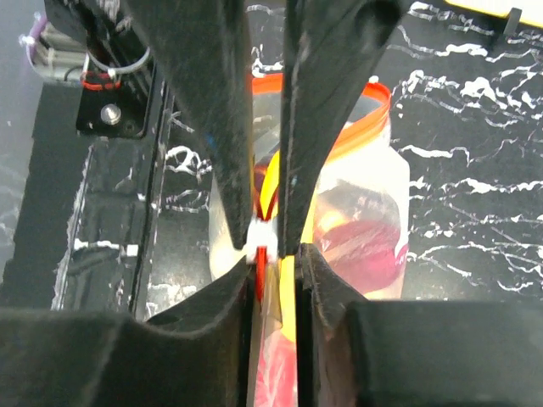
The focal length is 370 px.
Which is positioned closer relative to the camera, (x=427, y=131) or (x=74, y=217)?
(x=74, y=217)

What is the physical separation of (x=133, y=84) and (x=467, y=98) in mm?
378

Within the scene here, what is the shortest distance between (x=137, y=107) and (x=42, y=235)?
15.7 cm

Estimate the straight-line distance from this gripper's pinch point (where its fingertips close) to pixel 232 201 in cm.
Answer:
5.6

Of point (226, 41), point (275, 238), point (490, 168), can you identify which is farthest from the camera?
point (490, 168)

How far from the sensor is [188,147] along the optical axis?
396 millimetres

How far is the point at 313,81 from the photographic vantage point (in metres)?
0.070

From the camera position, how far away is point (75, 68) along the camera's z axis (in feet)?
1.357

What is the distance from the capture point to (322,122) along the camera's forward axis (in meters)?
0.078

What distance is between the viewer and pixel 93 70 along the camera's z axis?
40.6 cm

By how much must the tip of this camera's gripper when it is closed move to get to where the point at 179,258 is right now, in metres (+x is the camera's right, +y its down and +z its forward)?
(-0.093, 0.035, 0.219)

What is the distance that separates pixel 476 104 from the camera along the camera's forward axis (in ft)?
1.368

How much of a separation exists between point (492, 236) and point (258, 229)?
1.186 feet

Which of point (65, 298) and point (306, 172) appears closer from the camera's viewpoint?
point (306, 172)

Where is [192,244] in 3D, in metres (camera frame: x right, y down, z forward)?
(-0.078, 0.041, 0.372)

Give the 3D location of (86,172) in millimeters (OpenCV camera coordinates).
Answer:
(-187, -31, 387)

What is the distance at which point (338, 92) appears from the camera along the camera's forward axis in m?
0.072

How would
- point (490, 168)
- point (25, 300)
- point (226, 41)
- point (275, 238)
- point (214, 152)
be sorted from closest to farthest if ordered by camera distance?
point (226, 41) → point (214, 152) → point (275, 238) → point (25, 300) → point (490, 168)

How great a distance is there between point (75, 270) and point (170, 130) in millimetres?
167

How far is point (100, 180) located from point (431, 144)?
35.7 cm

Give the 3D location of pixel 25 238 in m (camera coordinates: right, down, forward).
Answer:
(-0.236, 0.034, 0.370)

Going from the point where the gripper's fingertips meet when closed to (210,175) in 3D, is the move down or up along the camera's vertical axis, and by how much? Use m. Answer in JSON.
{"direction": "up", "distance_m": 0.047}

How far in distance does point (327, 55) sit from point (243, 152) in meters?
0.031

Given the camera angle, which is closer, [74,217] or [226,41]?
[226,41]

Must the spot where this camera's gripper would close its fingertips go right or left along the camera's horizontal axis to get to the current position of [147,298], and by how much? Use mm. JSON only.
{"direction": "left", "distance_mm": 122}

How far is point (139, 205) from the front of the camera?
383mm

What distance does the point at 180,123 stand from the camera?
40.3 cm
